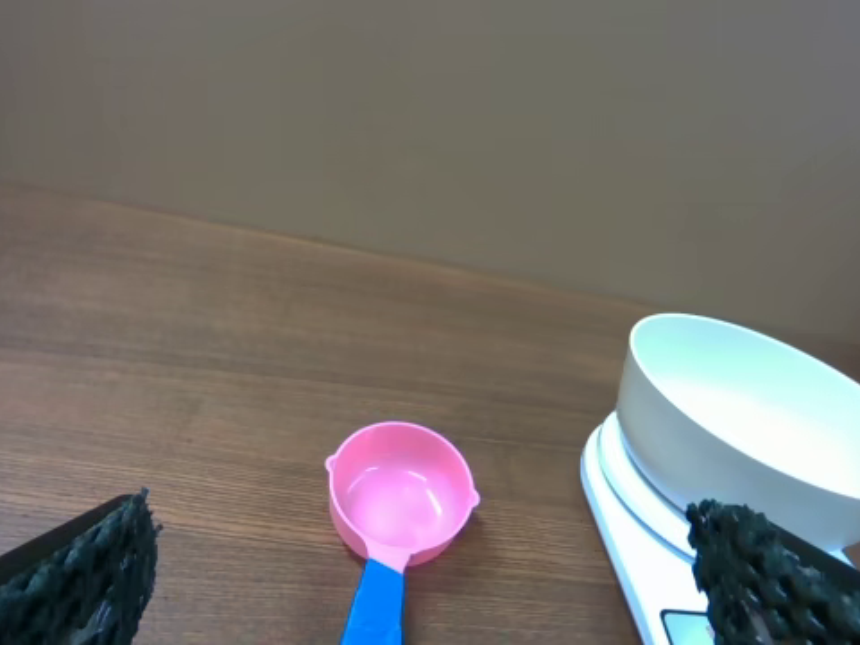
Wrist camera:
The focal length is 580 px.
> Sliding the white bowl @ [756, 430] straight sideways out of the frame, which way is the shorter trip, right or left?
right
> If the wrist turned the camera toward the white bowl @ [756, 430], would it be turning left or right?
right
